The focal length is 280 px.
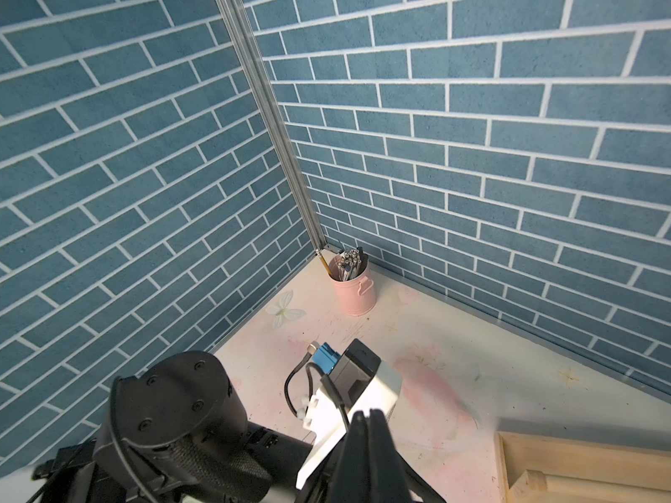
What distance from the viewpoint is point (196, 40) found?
563 mm

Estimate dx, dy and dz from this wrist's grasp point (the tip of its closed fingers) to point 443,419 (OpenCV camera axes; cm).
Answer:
(18.0, 21.9, 37.4)

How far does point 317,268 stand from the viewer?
2.688ft

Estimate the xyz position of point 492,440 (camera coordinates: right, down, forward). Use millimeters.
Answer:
(256, 287, 427)

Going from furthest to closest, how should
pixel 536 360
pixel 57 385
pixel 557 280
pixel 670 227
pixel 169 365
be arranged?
pixel 57 385 → pixel 536 360 → pixel 557 280 → pixel 670 227 → pixel 169 365

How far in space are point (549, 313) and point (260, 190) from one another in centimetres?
68.4

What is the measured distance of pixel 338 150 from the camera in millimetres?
628

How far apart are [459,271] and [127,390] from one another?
0.558m

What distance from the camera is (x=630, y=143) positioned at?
28.3 centimetres

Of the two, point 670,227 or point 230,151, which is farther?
point 230,151

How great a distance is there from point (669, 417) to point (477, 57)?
574mm

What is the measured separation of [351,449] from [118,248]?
642mm

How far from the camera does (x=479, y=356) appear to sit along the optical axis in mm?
524

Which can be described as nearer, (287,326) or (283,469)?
(283,469)

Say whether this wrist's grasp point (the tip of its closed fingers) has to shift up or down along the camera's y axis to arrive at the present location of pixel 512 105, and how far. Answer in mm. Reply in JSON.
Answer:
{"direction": "up", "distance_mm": 227}

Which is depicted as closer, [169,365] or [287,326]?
[169,365]

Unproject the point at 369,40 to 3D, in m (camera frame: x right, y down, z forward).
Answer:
(0.054, -0.297, 0.434)

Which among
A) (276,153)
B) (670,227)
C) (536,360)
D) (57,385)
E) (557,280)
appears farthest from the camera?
(276,153)

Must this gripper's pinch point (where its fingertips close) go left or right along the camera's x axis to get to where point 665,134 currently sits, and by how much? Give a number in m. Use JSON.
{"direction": "right", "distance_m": 0.328}

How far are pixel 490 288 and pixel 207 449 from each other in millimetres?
542

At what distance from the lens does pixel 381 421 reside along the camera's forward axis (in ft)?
0.274

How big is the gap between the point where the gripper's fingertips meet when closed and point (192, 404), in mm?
132

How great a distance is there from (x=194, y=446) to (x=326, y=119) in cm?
56.1

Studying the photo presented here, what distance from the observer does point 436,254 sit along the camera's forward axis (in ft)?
1.958

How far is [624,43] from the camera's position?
25.1 cm

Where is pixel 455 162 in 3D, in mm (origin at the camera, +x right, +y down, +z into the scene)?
(196, -134, 444)

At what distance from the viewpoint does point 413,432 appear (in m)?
0.466
